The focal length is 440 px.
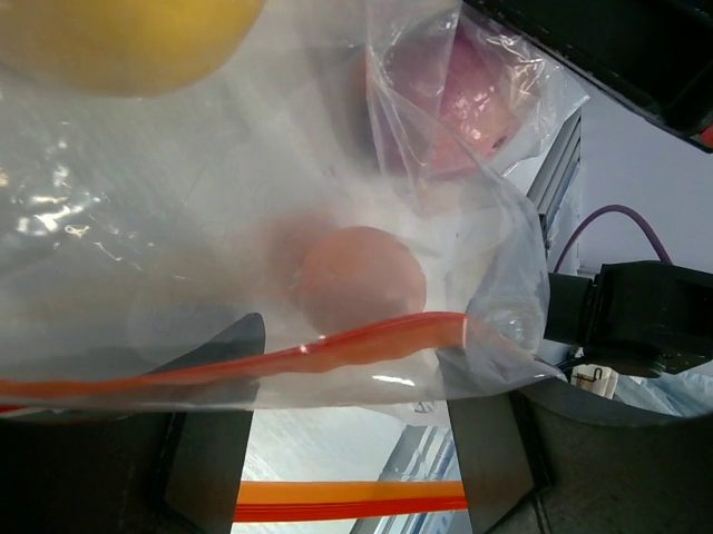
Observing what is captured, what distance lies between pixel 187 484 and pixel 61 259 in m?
0.06

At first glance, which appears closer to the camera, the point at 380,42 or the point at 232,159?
the point at 232,159

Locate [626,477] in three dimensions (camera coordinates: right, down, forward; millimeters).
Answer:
(33, 25, 52)

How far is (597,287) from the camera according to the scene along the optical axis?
37.1 cm

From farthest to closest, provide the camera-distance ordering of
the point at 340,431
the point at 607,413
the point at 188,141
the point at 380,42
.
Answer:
the point at 340,431 → the point at 380,42 → the point at 188,141 → the point at 607,413

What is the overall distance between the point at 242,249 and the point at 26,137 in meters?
0.07

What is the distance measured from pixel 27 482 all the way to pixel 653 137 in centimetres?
67.8

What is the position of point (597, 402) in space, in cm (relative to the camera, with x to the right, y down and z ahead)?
(4.3, 2.3, 7.7)

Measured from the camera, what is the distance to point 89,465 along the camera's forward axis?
5.2 centimetres

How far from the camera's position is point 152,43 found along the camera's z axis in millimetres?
111

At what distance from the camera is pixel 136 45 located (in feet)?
0.36

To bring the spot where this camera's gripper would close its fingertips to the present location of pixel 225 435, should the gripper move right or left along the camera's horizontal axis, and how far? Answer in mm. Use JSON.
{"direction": "left", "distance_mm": 30}

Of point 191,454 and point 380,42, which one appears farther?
point 380,42

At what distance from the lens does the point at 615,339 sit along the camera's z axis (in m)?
0.33

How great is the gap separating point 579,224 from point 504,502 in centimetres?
64.8

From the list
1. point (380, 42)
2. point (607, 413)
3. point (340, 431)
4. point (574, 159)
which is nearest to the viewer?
point (607, 413)

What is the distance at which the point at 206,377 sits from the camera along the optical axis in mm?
93

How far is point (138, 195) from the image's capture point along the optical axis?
119mm

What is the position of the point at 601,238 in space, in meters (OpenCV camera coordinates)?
(0.376, -0.050, 0.667)

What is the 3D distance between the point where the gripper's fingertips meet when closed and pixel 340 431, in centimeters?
8.8

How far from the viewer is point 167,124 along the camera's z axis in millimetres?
123

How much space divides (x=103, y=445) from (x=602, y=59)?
0.15m

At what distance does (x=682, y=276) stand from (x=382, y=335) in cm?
33.6

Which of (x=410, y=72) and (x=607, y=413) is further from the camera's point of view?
(x=410, y=72)

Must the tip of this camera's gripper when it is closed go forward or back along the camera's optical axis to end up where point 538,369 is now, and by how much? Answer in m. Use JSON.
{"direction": "back", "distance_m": 0.054}

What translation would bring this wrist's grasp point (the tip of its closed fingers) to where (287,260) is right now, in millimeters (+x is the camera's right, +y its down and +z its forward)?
(-24, -23, 11)

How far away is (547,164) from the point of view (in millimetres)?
473
